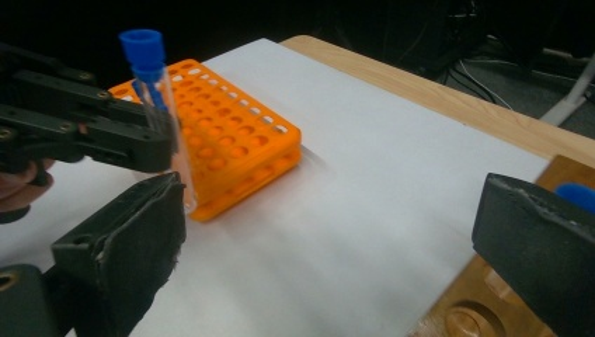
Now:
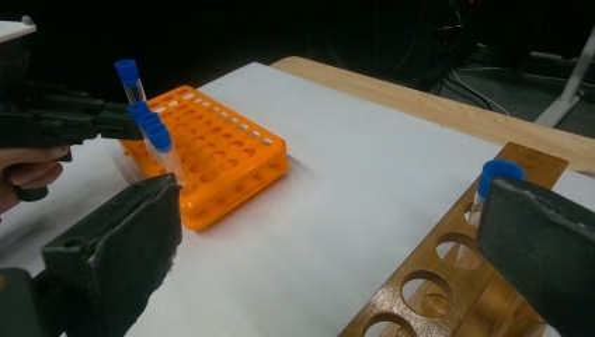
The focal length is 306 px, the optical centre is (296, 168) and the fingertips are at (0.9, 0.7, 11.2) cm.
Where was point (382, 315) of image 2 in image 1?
out of view
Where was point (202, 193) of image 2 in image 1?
[210, 182]
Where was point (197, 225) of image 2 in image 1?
[202, 216]
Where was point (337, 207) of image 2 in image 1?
[352, 205]
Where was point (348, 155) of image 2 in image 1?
[364, 149]
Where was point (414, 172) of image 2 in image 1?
[435, 172]
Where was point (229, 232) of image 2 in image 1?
[236, 225]
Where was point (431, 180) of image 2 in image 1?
[453, 183]
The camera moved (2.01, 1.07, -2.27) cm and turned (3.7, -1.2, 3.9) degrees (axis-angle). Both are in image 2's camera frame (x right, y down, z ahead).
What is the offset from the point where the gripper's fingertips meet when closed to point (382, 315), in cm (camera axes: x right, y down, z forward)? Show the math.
Match in image 1: out of view, so can't triangulate
Depth by eye ~ 13.9 cm
Right of the camera = (x - centre x) * depth / focal length = (382 - 296) * 13.9 / 306 = 3.9 cm
Down from the camera = (y - centre y) * depth / focal length = (315 - 168) * 13.9 / 306 = 6.7 cm
From the fingertips = (right, down, depth) - fingertips = (3.9, 6.7, 13.9) - (0.9, 0.7, 11.2) = (3.0, 6.0, 2.7) cm
Between the fingers? no
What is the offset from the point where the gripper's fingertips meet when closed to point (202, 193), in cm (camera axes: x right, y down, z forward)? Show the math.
Match in image 1: (210, 182)
Lens distortion: small
Corrected for the turn = (210, 182) rotated by (-3.7, 1.2, -3.9) degrees = (218, 207)
Parallax in x = 218 - 202 = 16 px
Pixels from centre = 218 - 296 = -78 px
Depth = (focal length * move right - pixels from centre * move ahead) / parallax = (306 * 2.01 - (-78) * (-2.27)) / 16 = (615.06 - 177.06) / 16 = 438 / 16 = 27.4 cm
Right of the camera = (x - centre x) * depth / focal length = (202 - 296) * 27.4 / 306 = -8.4 cm
Down from the camera = (y - centre y) * depth / focal length = (193 - 168) * 27.4 / 306 = 2.2 cm
From the fingertips = (right, down, depth) - fingertips = (-8.4, 2.2, 27.4) - (0.9, 0.7, 11.2) = (-9.3, 1.5, 16.2) cm
Between the fingers? no
